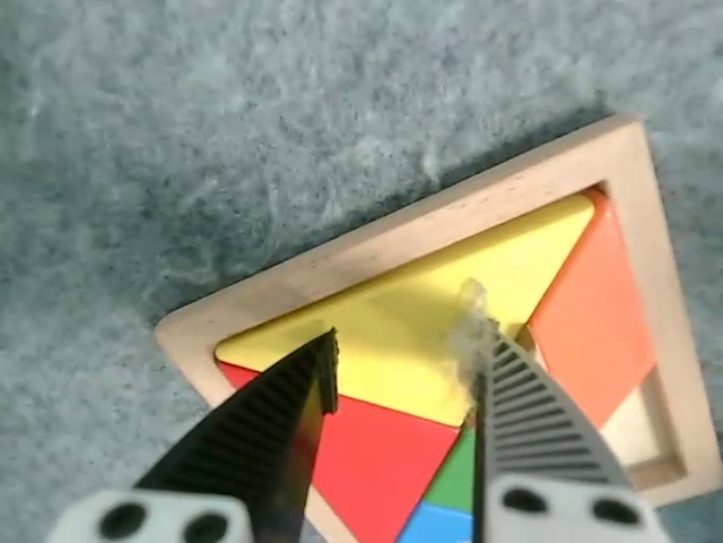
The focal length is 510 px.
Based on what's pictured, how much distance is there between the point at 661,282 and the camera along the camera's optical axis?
0.411 feet

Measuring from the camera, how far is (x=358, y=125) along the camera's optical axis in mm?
115

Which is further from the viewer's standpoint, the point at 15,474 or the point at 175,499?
the point at 15,474

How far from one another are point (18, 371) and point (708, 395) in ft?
0.66

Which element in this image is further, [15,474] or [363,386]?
[15,474]

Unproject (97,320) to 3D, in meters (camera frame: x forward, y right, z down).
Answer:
(0.140, -0.072, 0.012)

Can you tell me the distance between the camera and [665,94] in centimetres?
11.1

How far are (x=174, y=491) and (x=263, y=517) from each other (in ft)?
0.05

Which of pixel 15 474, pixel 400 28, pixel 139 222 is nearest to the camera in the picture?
pixel 400 28

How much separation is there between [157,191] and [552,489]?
104 mm

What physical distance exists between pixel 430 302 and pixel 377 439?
0.05 metres

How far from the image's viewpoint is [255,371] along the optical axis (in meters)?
0.14

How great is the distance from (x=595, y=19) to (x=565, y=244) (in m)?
0.05

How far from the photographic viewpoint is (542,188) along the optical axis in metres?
0.12

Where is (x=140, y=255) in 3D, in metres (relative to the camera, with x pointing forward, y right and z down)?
(0.131, -0.056, -0.005)

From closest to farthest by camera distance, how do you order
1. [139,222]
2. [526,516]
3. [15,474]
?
[526,516] < [139,222] < [15,474]

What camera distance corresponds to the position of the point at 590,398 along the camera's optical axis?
0.14 m

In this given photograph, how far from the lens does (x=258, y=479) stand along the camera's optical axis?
3.40 inches

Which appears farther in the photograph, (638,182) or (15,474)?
(15,474)

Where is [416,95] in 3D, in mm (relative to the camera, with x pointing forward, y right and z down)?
(112, 12, -39)

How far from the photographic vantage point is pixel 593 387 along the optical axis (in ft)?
0.46

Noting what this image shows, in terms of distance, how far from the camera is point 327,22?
0.11 metres

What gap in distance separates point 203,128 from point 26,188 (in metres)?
0.05
